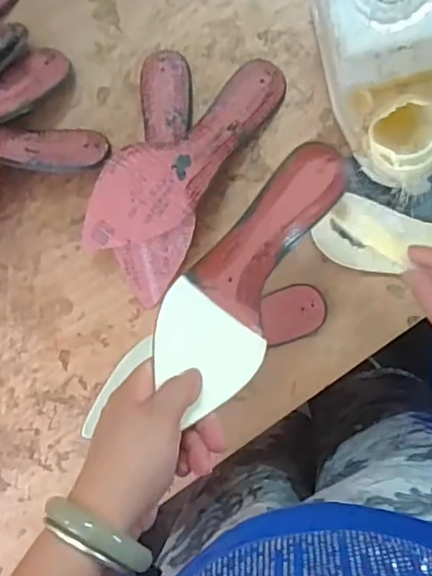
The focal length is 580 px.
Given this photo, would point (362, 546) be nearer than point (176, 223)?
Yes

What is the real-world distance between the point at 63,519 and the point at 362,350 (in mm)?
352

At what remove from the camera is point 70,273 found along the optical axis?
64.1cm

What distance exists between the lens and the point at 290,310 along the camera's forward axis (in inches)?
22.94

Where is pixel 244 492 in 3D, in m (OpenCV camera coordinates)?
(0.033, 0.238, 0.665)

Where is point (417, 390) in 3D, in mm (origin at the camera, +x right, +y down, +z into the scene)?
(298, 152, 835)

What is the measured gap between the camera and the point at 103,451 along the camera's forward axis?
0.347 metres

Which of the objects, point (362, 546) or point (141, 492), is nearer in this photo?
point (362, 546)

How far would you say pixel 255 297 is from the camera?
459mm

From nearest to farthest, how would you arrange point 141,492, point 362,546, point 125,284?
1. point 362,546
2. point 141,492
3. point 125,284

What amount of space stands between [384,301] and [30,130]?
40.8cm

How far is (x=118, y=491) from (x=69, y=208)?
38.5 cm

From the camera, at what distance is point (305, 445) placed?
94.7 cm

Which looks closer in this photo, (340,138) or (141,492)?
(141,492)

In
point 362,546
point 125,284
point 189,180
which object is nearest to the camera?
point 362,546

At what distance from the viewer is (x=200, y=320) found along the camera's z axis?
0.439m

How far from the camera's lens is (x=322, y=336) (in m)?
0.588

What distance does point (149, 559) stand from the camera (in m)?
0.330

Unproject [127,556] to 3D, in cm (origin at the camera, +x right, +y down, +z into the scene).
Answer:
(-5.0, 15.2, 32.6)

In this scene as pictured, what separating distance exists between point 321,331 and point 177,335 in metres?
0.213

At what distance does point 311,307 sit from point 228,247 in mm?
154

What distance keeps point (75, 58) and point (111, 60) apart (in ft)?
0.126

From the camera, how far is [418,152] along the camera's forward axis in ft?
1.730
